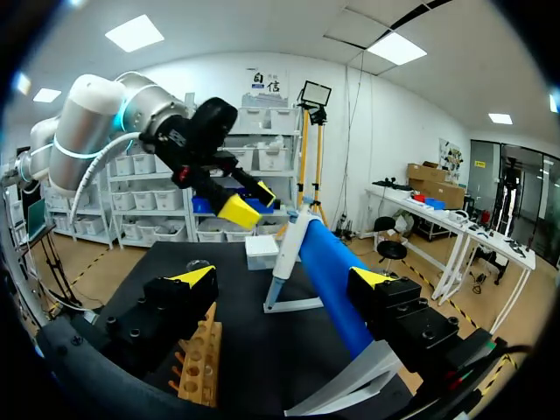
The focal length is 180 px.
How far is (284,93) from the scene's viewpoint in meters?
2.115

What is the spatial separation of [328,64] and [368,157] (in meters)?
1.561

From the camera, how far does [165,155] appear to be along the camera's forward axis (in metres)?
0.198

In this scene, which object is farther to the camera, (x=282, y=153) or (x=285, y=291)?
(x=282, y=153)

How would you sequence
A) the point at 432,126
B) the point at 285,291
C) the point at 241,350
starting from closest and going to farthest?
1. the point at 241,350
2. the point at 285,291
3. the point at 432,126

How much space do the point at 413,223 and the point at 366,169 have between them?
121.5 cm

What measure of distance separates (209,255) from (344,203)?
7.626ft

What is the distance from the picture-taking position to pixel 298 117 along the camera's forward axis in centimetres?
177.4

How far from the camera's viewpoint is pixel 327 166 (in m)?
2.459

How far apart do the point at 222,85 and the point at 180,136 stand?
238.2 cm

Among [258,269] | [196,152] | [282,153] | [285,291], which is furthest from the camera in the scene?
[282,153]

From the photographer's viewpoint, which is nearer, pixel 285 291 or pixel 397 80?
pixel 285 291

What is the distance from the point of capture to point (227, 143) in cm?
210.1

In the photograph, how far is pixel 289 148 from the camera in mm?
2199

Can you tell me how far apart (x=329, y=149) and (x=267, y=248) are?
212.5 centimetres

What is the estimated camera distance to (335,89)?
7.219 ft

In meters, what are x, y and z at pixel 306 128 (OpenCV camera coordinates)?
(0.217, -0.726, 1.649)

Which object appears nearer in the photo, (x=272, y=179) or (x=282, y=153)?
(x=282, y=153)

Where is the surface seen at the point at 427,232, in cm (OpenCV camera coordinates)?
(233.4, 45.4, 231.3)

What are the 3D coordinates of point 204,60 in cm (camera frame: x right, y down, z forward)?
(-108.8, -196.6, 178.2)

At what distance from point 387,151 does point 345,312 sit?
3079 millimetres

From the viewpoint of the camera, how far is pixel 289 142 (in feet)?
7.138

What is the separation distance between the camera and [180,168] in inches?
7.00
